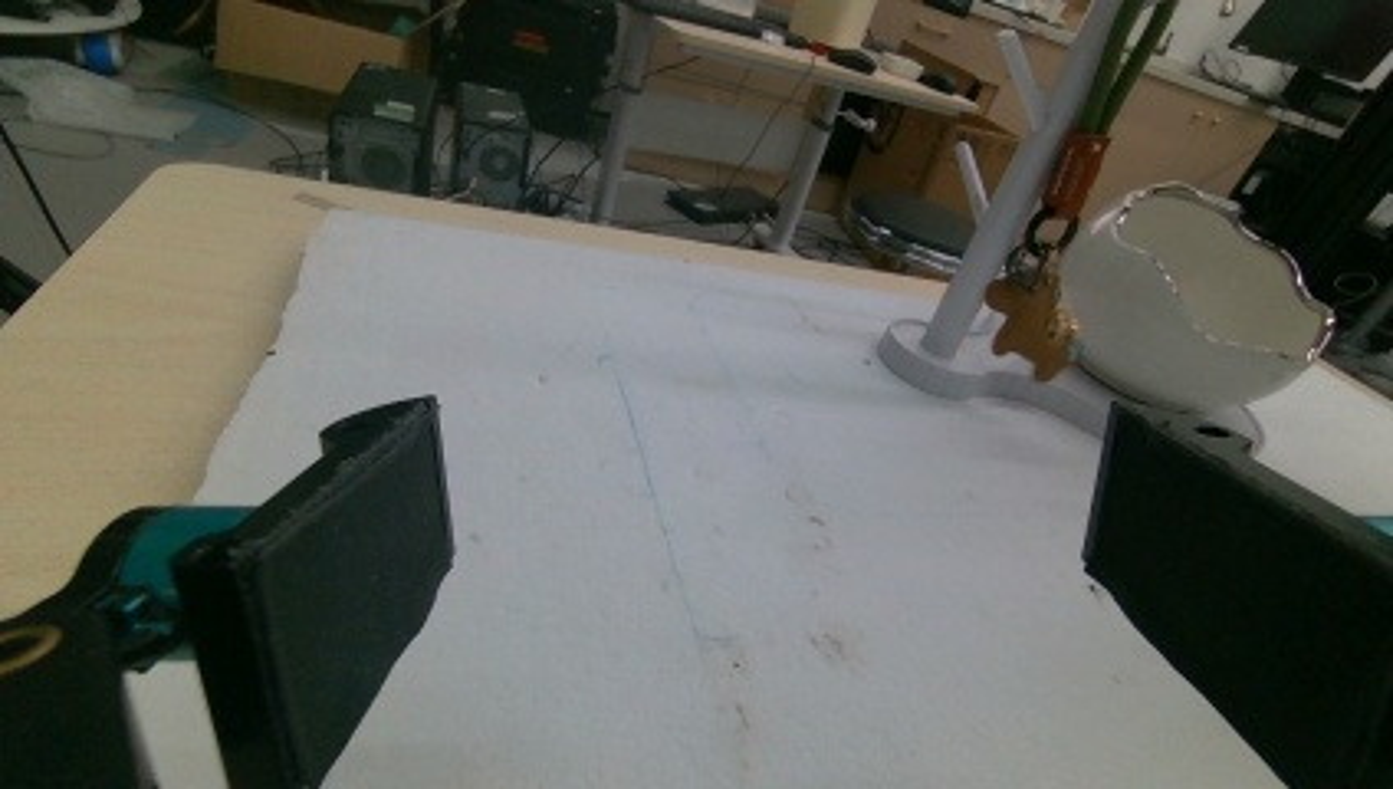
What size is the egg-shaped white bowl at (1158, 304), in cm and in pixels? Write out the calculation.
True size ≈ 12.4 cm
Opposite edges: (1095, 221), (1267, 393)
Size in the image = √((1267 - 1095)² + (393 - 221)²) = 243 px
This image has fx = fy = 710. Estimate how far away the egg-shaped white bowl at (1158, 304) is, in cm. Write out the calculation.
Distance from the camera = focal length · true size / size in the image = 710 · 12.4 / 243 = 36.2 cm
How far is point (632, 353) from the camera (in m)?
0.32
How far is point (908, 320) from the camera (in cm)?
40.7
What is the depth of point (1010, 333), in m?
0.35
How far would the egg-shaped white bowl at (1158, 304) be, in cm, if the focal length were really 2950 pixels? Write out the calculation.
Distance from the camera = focal length · true size / size in the image = 2950 · 12.4 / 243 = 150.5 cm
